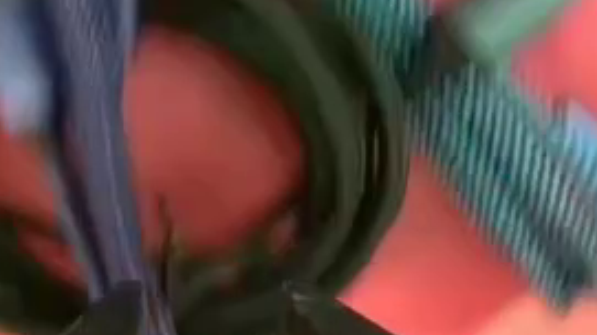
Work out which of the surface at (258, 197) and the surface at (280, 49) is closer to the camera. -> The surface at (280, 49)
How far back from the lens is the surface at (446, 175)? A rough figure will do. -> 139 millimetres
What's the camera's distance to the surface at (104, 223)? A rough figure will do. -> 112 millimetres
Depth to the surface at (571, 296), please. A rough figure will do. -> 149 millimetres
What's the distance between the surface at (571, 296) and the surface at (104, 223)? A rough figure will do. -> 91 millimetres
